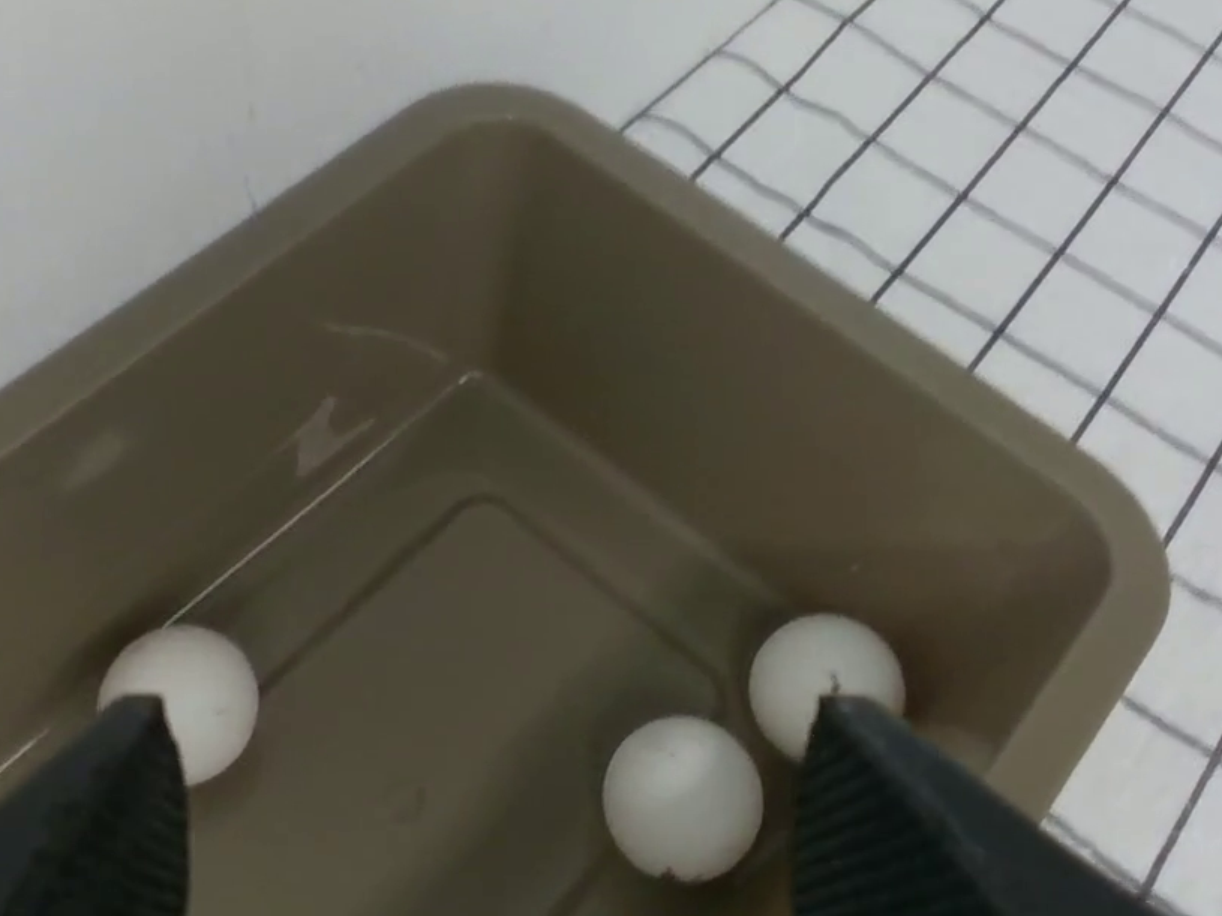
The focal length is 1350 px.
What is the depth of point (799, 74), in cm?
52.5
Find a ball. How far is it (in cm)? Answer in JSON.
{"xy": [681, 792], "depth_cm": 33.3}
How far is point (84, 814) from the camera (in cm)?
9.2
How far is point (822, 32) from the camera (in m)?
0.54
